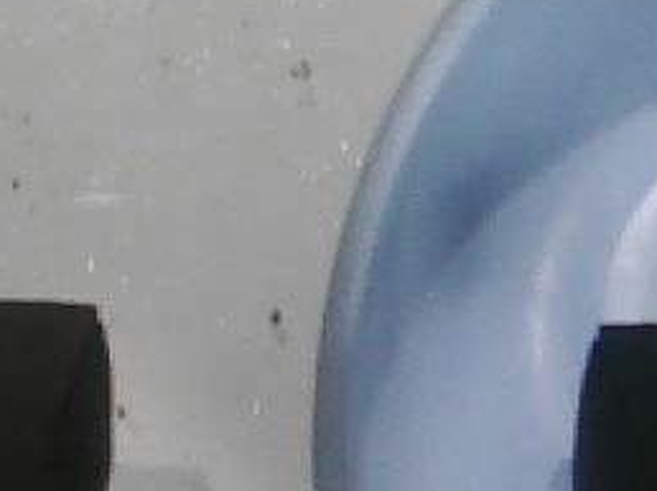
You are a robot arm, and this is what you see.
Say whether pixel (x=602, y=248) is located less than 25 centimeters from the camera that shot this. yes
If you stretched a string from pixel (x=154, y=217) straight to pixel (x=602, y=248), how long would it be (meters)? 0.06 meters
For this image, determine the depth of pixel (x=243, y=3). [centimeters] 17 centimeters
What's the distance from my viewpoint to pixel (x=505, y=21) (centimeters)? 13 centimeters
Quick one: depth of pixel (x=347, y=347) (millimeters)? 122 millimeters
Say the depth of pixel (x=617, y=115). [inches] 7 inches
